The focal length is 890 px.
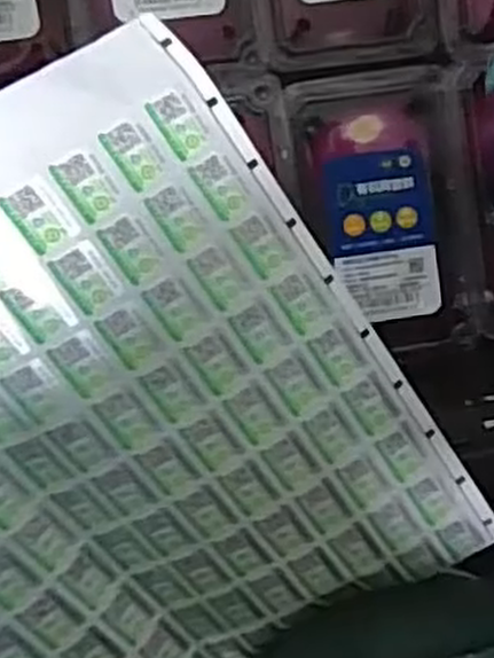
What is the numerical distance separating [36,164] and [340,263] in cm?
24.1

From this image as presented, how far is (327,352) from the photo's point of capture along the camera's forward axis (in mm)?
369

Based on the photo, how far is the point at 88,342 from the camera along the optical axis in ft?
1.14

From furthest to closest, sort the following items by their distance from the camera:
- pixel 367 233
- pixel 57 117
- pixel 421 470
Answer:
pixel 367 233, pixel 421 470, pixel 57 117

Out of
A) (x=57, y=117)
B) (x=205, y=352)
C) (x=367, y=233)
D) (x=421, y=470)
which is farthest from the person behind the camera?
(x=367, y=233)

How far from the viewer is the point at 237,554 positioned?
0.40 metres

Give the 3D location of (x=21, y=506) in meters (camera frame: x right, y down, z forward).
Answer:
(-0.086, 0.067, 0.380)

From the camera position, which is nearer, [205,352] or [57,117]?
[57,117]

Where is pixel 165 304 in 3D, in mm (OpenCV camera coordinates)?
(-30, -10, 346)

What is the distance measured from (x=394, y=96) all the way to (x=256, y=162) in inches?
8.34

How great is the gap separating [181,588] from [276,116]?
0.840ft

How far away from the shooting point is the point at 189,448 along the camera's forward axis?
0.37 m

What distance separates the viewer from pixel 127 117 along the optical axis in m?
0.33

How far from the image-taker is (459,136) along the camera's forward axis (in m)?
0.51

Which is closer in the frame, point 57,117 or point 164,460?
point 57,117

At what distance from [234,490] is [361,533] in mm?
63

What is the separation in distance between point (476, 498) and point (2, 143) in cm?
24.9

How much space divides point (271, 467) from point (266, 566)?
52mm

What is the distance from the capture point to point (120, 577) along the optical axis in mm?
411

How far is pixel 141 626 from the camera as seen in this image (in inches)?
16.54

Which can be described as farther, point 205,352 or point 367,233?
point 367,233

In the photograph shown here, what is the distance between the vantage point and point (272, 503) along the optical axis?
389 mm

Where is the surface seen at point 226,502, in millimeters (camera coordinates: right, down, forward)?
(-7, 70, 387)
